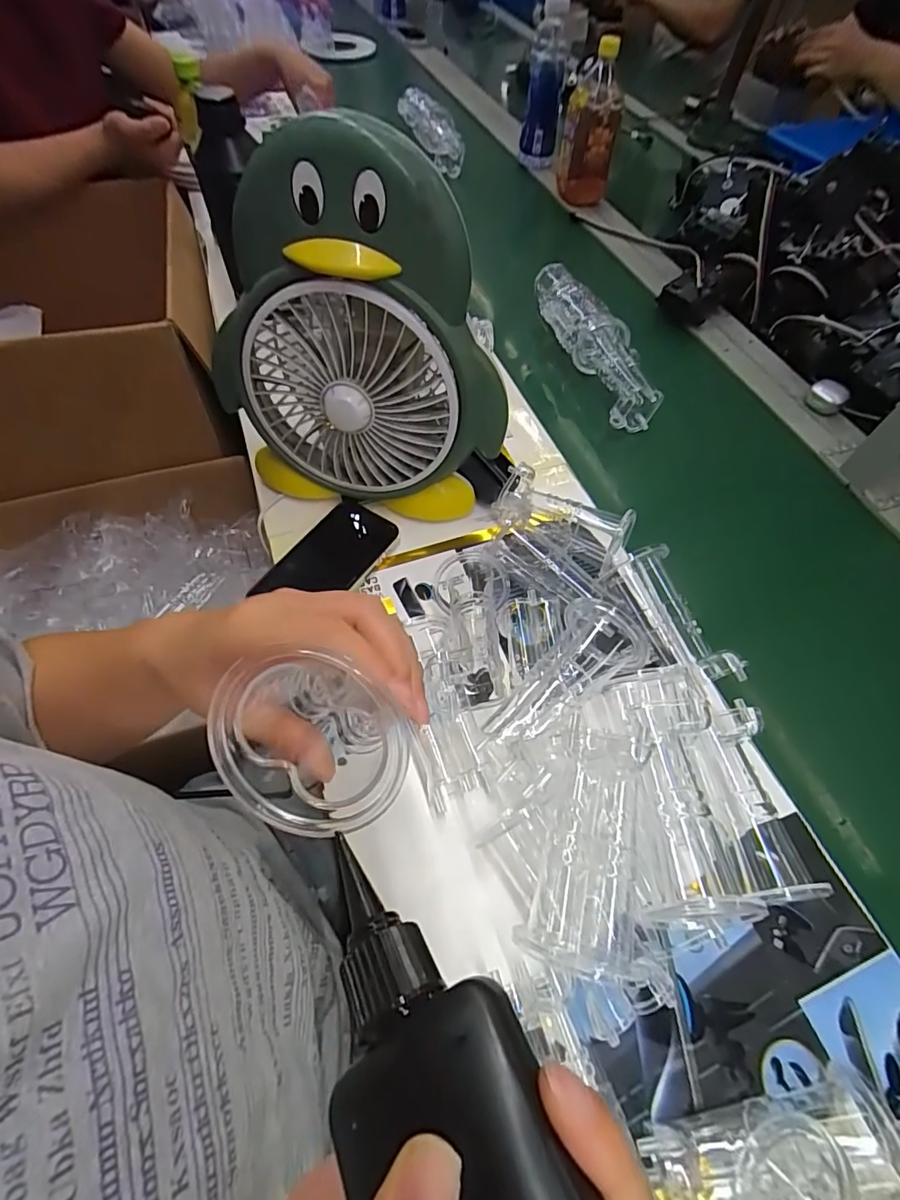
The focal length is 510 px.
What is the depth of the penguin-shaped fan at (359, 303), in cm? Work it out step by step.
Edge pixels: (359, 112), (359, 501)
True size ≈ 32.6 cm
Size in pixels = 501 − 112 = 389 px
Depth = focal length × true size ÷ size in pixels = 510 × 32.6 ÷ 389 = 42.7 cm
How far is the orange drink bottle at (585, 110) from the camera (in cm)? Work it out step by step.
Edge pixels: (609, 33), (580, 208)
True size ≈ 29.9 cm
Size in pixels = √((609 − 580)² + (208 − 33)²) = 177 px
Depth = focal length × true size ÷ size in pixels = 510 × 29.9 ÷ 177 = 86.2 cm
